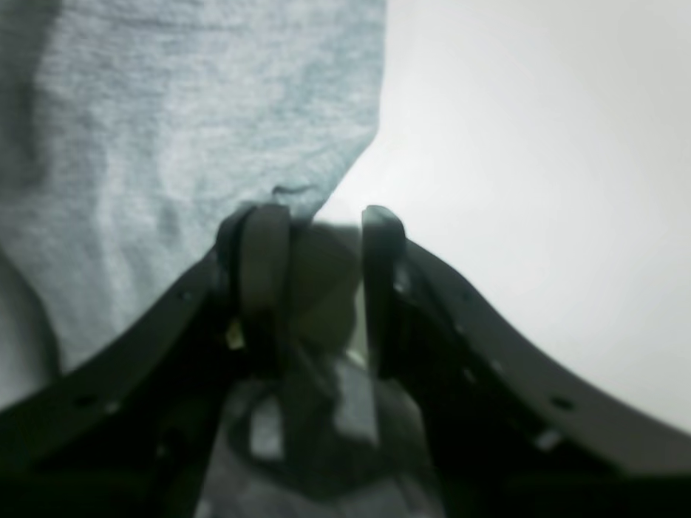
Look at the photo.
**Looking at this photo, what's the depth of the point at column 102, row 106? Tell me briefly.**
Roughly 11.7cm from the viewpoint.

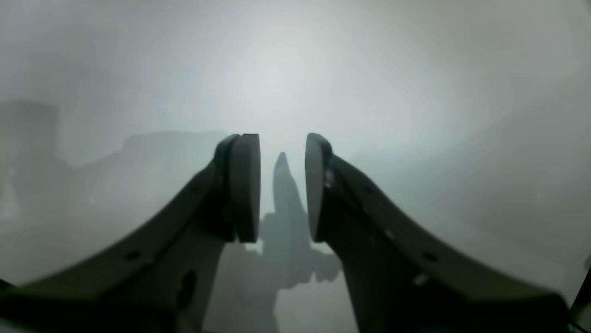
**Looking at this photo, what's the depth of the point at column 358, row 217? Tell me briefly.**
Roughly 7.1cm from the viewpoint.

